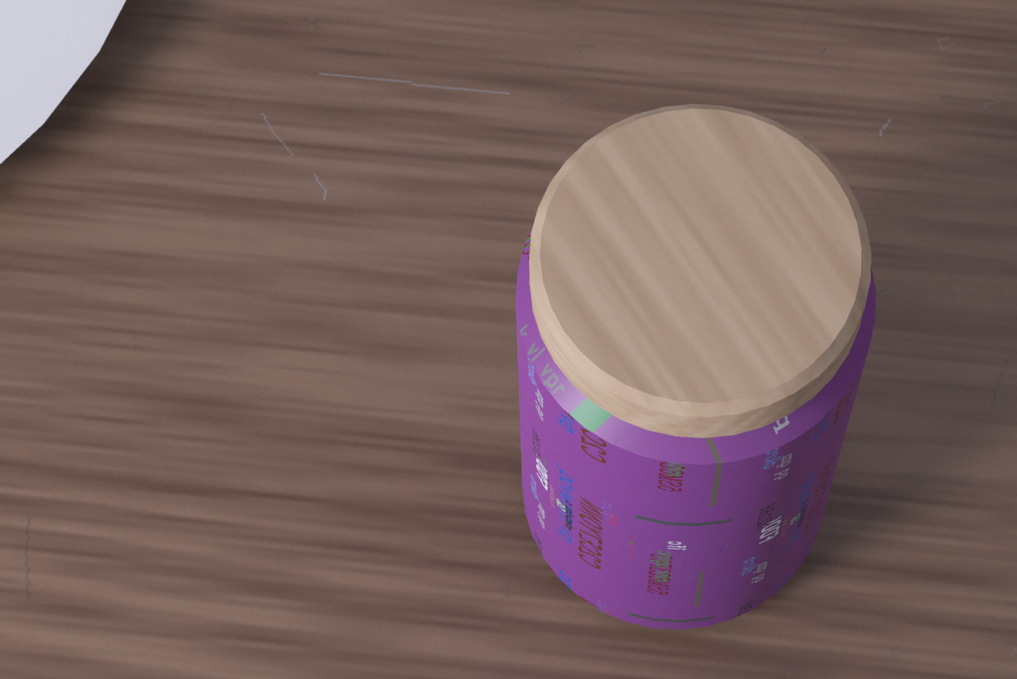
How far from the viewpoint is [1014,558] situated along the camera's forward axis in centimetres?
63.4

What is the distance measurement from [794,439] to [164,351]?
19.1 centimetres

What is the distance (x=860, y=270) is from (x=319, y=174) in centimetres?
19.7

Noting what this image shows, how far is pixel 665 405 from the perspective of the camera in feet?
1.657

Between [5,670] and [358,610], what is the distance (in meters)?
0.081

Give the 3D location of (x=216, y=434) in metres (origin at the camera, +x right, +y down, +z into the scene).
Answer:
(-0.068, 0.022, 0.649)

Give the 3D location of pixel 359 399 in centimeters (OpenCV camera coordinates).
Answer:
(-3.5, 1.4, 65.1)

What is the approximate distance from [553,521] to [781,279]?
10.5 cm

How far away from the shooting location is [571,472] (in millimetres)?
554

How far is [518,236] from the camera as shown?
666 millimetres

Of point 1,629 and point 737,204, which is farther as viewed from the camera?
point 1,629

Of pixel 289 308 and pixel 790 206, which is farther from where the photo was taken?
pixel 289 308

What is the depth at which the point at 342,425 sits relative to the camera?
649 millimetres

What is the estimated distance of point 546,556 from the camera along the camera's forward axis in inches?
24.65

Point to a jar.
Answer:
(688, 361)

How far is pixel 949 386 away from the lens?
65.0cm

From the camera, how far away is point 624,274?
1.685 feet

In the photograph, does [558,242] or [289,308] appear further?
[289,308]
